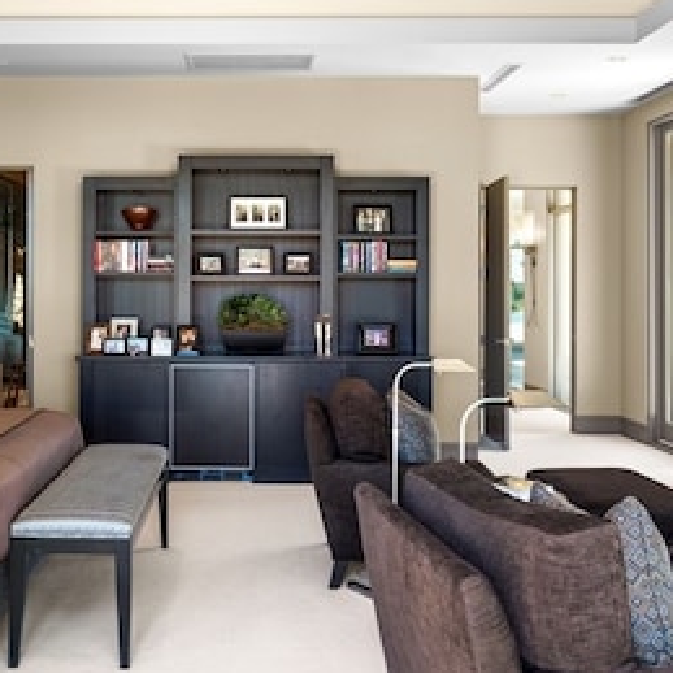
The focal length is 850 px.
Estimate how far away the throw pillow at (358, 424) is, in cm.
393.9
